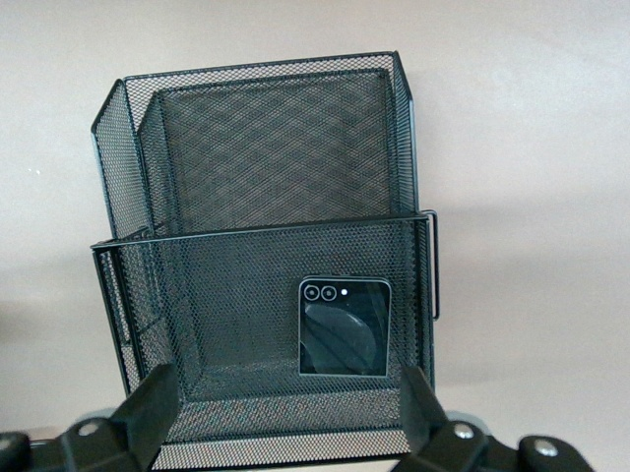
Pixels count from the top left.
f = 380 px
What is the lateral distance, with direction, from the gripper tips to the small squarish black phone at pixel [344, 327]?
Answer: Best guess: 3.3cm right.
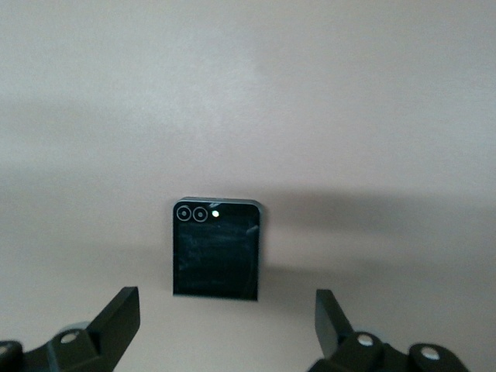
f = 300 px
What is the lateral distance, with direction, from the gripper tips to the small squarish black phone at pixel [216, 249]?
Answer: Best guess: 1.5cm left.
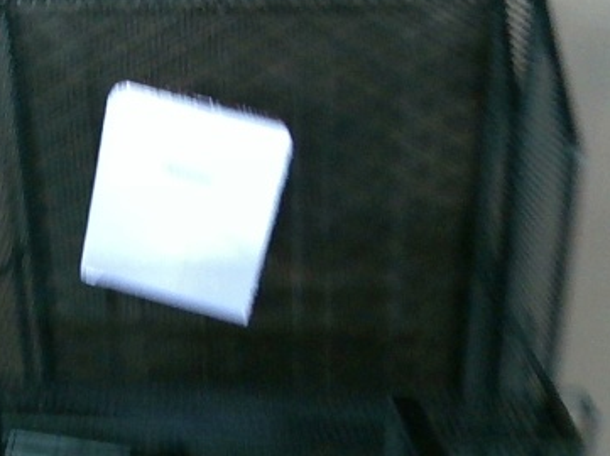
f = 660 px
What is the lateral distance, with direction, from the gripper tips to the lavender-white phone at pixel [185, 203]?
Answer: Best guess: 1.1cm left.
